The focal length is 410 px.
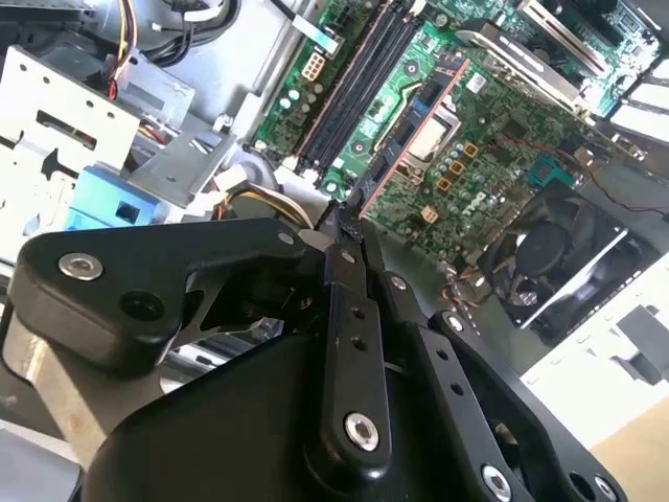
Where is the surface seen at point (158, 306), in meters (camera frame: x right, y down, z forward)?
(-0.030, 0.010, 0.071)

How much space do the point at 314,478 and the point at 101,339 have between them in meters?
0.038

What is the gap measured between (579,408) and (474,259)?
327 millimetres

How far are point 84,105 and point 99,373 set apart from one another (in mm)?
181

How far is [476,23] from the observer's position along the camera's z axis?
0.876 feet

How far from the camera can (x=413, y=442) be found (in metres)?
0.074

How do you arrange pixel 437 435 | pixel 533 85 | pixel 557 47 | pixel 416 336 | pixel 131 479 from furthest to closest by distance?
pixel 557 47 → pixel 533 85 → pixel 416 336 → pixel 437 435 → pixel 131 479

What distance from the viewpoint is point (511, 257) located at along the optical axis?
0.326m

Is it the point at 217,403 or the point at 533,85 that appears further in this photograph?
the point at 533,85

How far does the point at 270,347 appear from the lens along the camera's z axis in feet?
0.266

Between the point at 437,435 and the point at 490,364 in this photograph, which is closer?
the point at 437,435

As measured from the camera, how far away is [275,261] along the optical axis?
0.339ft

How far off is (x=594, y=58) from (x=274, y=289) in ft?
1.114

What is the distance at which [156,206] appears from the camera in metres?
0.220

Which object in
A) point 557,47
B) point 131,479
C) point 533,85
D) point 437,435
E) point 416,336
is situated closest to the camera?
point 131,479

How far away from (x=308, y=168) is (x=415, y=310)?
261mm

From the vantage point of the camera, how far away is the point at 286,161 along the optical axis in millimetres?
364

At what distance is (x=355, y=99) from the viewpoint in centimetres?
33.4

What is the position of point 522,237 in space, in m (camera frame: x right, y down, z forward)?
(0.149, -0.010, 0.326)

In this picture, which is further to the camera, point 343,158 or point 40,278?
point 343,158

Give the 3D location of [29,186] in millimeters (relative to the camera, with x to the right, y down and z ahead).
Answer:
(-162, -34, 218)

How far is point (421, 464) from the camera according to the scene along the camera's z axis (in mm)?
70

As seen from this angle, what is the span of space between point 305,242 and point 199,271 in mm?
45
